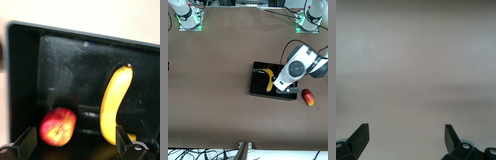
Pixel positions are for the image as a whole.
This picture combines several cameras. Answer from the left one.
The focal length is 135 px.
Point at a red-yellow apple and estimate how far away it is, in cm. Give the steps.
Position in the image: (58, 126)
Opposite edges: (42, 119), (73, 133)
Size in pixels = √((73 − 42)² + (133 − 119)²) = 34 px
True size ≈ 6.7 cm
Distance from the camera = focal length × true size ÷ size in pixels = 135 × 6.7 ÷ 34 = 26.6 cm
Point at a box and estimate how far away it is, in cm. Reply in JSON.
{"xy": [22, 80], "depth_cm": 23.3}
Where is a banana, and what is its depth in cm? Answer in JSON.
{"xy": [115, 101], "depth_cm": 27.3}
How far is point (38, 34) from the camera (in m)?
0.26
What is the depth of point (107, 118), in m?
0.28
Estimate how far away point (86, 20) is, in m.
0.26
